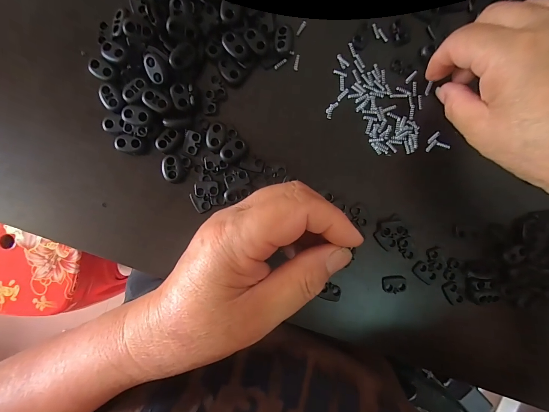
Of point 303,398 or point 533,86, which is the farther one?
point 303,398

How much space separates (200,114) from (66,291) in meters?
0.472

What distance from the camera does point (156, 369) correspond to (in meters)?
0.139

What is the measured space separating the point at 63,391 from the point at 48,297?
1.472ft

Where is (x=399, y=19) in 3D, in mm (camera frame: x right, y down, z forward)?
(97, -144, 210)

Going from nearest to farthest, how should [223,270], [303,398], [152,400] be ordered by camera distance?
[223,270]
[152,400]
[303,398]

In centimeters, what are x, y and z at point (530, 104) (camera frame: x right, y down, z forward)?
(12.9, -5.1, 13.6)

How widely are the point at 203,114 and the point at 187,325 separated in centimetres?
15.2

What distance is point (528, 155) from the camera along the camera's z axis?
0.473 ft

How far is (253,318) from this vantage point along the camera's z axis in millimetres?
129

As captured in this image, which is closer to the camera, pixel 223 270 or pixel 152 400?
pixel 223 270

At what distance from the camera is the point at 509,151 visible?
0.498 feet

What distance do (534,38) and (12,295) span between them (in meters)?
0.729

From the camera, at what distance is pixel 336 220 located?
0.435ft

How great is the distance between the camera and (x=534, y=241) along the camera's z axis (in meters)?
0.214

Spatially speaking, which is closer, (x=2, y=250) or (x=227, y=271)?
(x=227, y=271)

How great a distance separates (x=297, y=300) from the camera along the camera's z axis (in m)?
0.135

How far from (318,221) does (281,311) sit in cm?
4.8

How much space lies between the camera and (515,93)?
0.458ft

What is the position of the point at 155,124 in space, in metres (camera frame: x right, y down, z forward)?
(-0.088, -0.060, 0.200)

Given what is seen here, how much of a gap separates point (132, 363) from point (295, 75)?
8.53 inches

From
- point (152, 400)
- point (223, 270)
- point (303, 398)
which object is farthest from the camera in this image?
point (303, 398)

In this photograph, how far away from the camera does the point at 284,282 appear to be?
0.134 m
